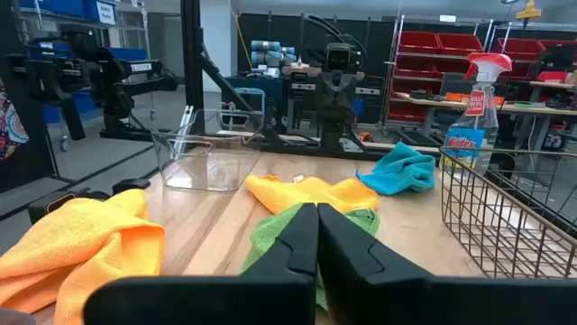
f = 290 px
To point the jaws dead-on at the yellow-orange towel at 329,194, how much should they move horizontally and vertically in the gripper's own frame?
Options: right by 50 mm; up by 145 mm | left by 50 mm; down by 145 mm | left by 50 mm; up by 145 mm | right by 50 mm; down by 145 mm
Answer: right by 50 mm; down by 145 mm
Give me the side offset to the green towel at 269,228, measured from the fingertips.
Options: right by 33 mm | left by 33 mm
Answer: left by 33 mm
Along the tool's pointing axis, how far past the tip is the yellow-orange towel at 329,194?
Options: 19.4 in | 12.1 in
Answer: 12.1 in
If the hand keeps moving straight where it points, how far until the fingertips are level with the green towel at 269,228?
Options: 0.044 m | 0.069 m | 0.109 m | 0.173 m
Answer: 0.173 m
